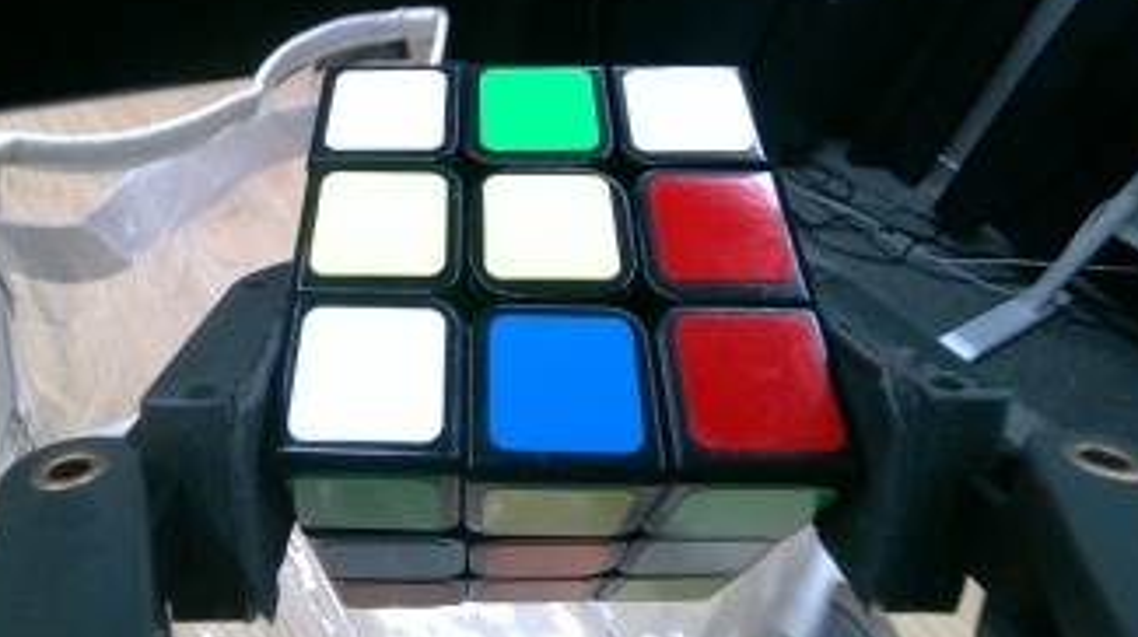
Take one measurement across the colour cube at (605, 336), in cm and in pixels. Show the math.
True span ≈ 5.5 cm
Opposite edges: (292, 336), (821, 336)
Span in pixels = 821 − 292 = 529 px
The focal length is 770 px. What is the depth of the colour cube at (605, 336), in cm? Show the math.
Depth = focal length × true span ÷ span in pixels = 770 × 5.5 ÷ 529 = 8.0 cm
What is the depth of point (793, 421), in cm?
7.5
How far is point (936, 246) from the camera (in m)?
1.805
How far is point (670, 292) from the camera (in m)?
0.083
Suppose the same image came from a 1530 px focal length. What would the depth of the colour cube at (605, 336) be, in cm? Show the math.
Depth = focal length × true span ÷ span in pixels = 1530 × 5.5 ÷ 529 = 15.9 cm
